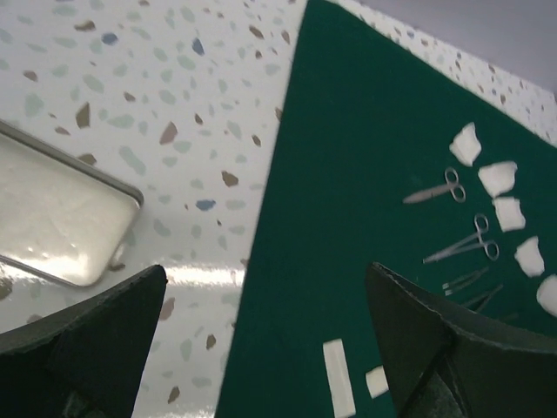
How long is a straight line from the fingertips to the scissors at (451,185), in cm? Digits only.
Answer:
43.7
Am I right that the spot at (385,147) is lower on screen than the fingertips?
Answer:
no
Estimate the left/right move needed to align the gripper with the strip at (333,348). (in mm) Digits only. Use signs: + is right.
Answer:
59
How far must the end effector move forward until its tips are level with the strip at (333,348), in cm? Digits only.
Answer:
4.4
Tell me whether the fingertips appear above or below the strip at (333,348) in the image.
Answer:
above
